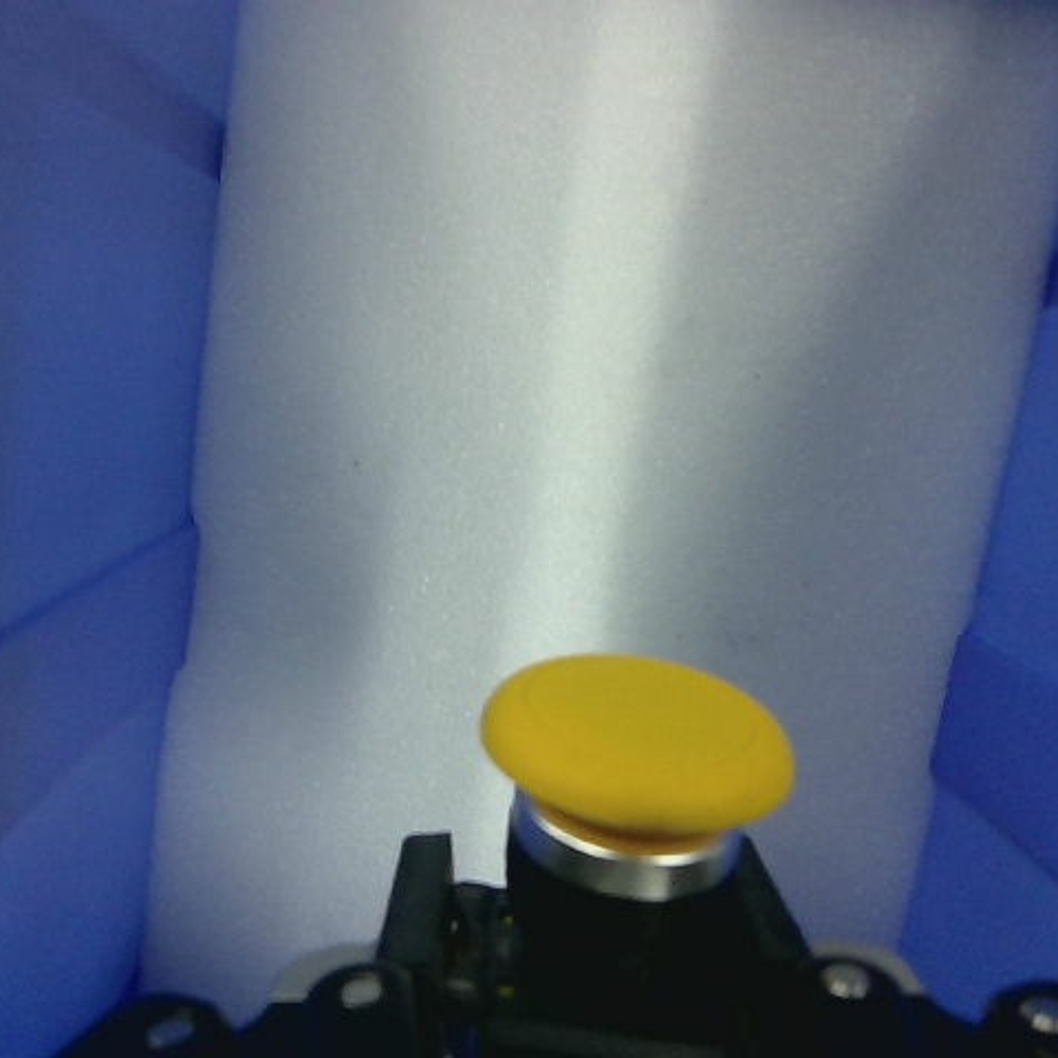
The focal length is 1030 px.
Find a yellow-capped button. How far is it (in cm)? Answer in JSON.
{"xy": [644, 754], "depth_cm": 14.1}
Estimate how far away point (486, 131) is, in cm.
20.9
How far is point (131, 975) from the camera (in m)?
0.230
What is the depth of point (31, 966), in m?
0.169
